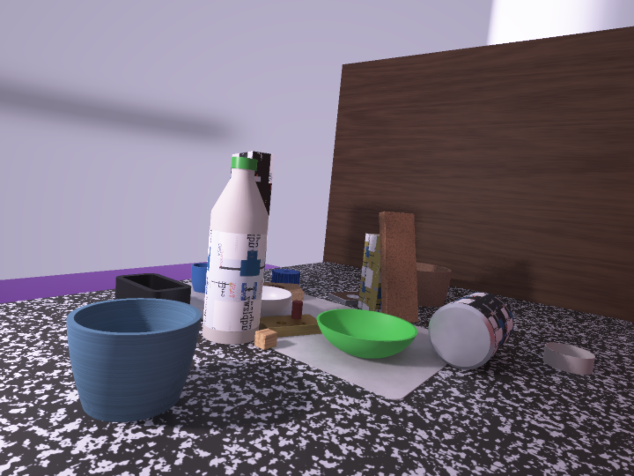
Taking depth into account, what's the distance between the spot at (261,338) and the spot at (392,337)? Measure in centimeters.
16.5
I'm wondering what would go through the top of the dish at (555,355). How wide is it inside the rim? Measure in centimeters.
5.1
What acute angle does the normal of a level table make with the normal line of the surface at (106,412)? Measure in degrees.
74
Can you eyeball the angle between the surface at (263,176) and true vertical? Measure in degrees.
0
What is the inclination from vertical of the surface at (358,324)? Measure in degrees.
43
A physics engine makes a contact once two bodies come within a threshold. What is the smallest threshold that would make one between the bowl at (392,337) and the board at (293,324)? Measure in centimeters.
1.3
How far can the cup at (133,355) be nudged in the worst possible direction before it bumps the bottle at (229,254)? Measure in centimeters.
8.7
